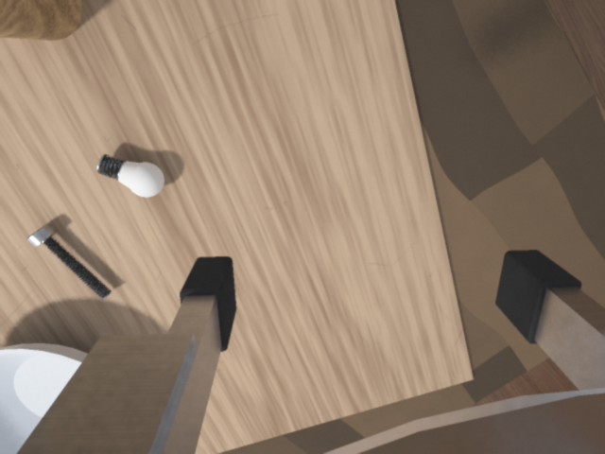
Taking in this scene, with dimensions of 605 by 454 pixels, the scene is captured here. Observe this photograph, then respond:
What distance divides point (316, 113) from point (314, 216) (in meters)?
0.062

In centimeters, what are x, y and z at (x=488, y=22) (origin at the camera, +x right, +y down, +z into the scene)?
(9.9, -10.9, 21.3)

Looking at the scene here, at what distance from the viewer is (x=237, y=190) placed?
23.9 cm

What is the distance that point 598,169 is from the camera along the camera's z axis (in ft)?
0.820

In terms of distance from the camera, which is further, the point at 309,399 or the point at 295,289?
the point at 309,399

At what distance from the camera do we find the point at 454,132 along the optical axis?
23.6 cm

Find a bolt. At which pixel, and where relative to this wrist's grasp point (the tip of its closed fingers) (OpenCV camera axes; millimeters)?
(68, 259), offset (-158, 5, 130)

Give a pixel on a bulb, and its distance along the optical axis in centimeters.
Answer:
[132, 175], 21.5 centimeters

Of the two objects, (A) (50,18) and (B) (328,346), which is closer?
(A) (50,18)

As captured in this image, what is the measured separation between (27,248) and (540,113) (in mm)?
319

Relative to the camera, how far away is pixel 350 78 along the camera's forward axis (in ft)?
0.715

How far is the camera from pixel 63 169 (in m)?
0.229

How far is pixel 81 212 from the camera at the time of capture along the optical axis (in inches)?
9.41

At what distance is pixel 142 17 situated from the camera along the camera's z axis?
0.201 m

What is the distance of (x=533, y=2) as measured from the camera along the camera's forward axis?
211mm

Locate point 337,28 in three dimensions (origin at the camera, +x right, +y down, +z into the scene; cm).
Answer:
(1.8, -10.3, 20.8)

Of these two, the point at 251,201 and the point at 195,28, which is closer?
the point at 195,28

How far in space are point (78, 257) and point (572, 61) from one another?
1.027 ft

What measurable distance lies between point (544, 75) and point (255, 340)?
9.61 inches
